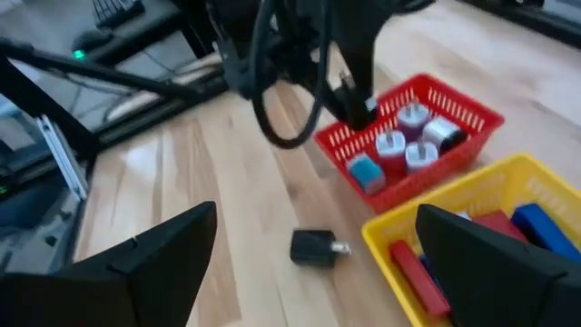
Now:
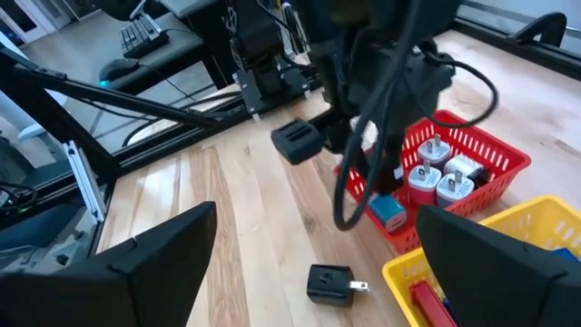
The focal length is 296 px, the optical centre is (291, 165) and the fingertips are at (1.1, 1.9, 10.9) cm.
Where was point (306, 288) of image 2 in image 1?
[289, 251]
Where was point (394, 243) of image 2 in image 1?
[373, 205]
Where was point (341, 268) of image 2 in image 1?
[324, 232]
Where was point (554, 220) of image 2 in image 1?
[525, 177]
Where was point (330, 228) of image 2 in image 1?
[313, 195]
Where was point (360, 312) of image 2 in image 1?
[342, 272]
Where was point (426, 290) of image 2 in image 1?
[404, 249]
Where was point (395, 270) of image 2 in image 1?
[374, 230]
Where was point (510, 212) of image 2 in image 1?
[484, 171]
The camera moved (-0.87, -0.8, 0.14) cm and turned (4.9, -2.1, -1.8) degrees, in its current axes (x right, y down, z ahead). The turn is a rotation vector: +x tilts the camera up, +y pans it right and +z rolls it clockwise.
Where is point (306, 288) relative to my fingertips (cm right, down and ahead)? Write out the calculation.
Match in image 1: (289, 251)
Lens distortion: small
Corrected for the turn = (289, 251) rotated by (-4.9, 2.1, 1.8) degrees = (297, 279)
Parallax in x = 297 - 306 = -9 px, too small to triangulate
Estimated depth ≈ 30.8 cm
Right of the camera = (x - centre x) · depth / focal length = (306 - 291) · 30.8 / 296 = 1.6 cm
Down from the camera = (y - centre y) · depth / focal length = (288 - 165) · 30.8 / 296 = 12.8 cm
Offset = (right, down, depth) - fingertips = (1.6, 12.8, 30.8) - (1.1, 1.9, 10.9) = (0.5, 10.9, 19.9) cm
Would the fingertips close on that exact spot? no
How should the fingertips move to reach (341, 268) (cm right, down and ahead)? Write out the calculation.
Match in image 1: (324, 232)
Lens distortion: small
Corrected for the turn = (324, 232) rotated by (-4.9, 2.1, 1.8) degrees = (333, 261)
Parallax in x = 333 - 341 = -8 px, too small to triangulate
Estimated depth ≈ 27.8 cm
Right of the camera = (x - centre x) · depth / focal length = (341 - 291) · 27.8 / 296 = 4.7 cm
Down from the camera = (y - centre y) · depth / focal length = (268 - 165) · 27.8 / 296 = 9.7 cm
Offset = (right, down, depth) - fingertips = (4.7, 9.7, 27.8) - (1.1, 1.9, 10.9) = (3.6, 7.8, 16.9) cm
Would the fingertips close on that exact spot? no
